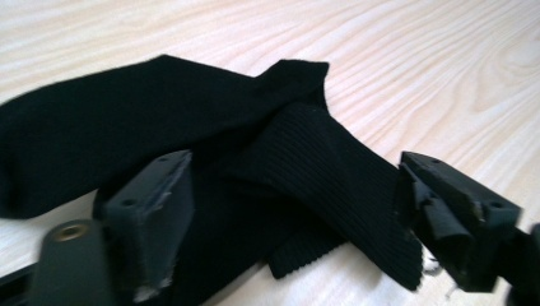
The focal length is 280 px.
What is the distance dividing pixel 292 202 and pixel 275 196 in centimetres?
1.1

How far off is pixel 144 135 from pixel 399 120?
0.172 m

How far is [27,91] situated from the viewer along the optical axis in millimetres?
150

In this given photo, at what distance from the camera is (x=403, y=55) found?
0.775 ft

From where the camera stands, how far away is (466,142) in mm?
209

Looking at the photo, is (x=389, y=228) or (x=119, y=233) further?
(x=389, y=228)

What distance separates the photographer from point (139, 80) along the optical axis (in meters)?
0.163

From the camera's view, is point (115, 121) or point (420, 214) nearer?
point (420, 214)

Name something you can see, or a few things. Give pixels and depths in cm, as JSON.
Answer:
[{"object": "socks", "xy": [192, 134], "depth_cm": 15.1}]

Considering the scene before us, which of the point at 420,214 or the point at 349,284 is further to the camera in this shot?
the point at 349,284

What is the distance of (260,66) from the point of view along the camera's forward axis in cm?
19.4

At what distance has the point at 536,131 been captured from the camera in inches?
9.17

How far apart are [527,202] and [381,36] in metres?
0.169

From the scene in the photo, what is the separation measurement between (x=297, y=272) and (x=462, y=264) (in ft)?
0.295

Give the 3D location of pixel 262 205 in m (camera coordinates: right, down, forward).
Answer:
(-0.003, 0.027, 0.139)

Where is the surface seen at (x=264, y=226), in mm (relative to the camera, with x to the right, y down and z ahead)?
(-2, 36, 135)

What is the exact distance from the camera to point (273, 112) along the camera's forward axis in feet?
0.552

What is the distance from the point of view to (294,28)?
21.9cm
